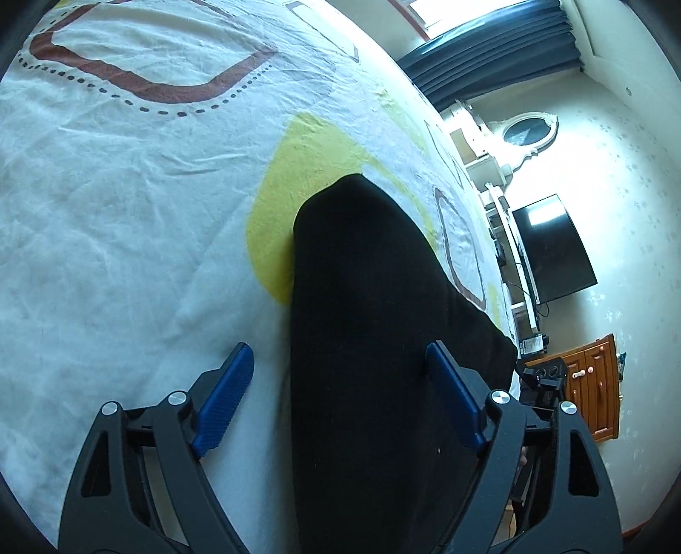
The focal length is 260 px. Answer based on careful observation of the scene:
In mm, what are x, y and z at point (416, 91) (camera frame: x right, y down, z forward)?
(387, -920, 1029)

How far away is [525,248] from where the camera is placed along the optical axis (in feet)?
5.199

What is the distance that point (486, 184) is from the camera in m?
1.903

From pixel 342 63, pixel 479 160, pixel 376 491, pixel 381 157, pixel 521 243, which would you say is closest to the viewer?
pixel 376 491

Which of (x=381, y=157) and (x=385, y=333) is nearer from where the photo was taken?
(x=385, y=333)

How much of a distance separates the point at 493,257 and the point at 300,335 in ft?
2.844

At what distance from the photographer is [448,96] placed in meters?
2.313

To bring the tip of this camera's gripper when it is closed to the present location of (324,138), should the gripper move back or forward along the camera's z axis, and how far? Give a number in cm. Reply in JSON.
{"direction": "forward", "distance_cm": 7.8}

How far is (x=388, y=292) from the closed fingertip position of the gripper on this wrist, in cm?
3.8

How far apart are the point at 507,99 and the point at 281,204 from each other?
358.4 centimetres

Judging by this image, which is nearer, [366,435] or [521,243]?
[366,435]

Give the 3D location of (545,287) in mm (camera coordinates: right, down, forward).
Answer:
(1388, 77, 1365)

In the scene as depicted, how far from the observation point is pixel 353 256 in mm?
136

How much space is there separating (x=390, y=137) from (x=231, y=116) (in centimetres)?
29.2

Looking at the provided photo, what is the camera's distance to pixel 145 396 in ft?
0.222

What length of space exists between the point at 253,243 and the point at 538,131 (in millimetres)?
3107

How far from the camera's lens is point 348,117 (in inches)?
10.52

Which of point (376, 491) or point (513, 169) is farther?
point (513, 169)

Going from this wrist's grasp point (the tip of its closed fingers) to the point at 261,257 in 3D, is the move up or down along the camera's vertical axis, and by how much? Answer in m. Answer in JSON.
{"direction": "up", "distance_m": 0.044}

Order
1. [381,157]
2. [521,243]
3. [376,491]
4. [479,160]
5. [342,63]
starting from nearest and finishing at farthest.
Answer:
[376,491] < [381,157] < [342,63] < [521,243] < [479,160]

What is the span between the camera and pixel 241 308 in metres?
0.109

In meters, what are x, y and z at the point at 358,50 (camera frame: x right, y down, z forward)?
(0.053, -0.612, 0.515)

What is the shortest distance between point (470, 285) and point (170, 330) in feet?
1.473

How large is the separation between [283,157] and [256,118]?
0.037 metres

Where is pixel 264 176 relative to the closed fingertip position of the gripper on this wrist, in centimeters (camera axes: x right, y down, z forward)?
(-4.4, -9.4, 1.2)

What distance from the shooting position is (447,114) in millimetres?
2359

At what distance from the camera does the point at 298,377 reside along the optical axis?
10.9cm
